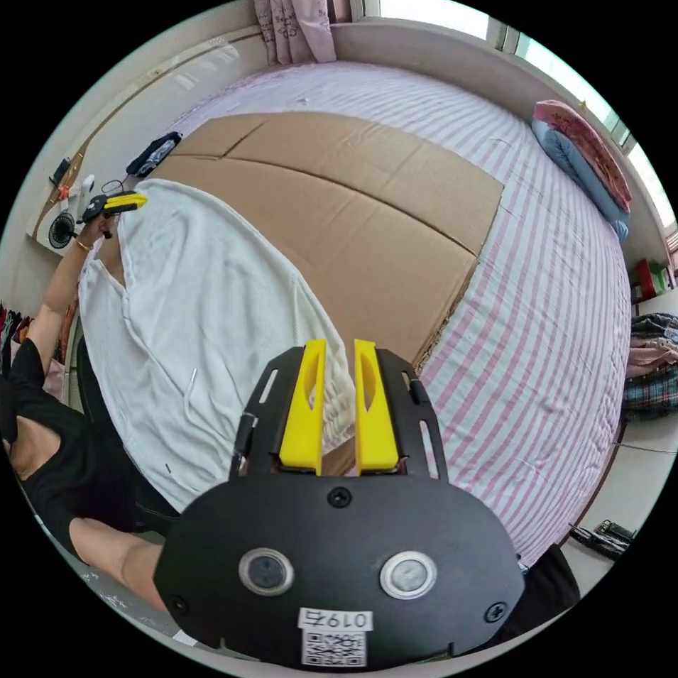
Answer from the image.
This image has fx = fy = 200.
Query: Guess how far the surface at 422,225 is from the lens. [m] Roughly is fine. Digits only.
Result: 0.27
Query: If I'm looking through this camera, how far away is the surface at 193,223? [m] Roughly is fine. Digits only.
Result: 0.29
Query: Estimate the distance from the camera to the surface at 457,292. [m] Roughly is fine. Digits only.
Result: 0.25
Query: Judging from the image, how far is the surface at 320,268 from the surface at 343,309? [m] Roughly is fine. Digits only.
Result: 0.07
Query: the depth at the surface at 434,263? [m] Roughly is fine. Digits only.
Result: 0.26
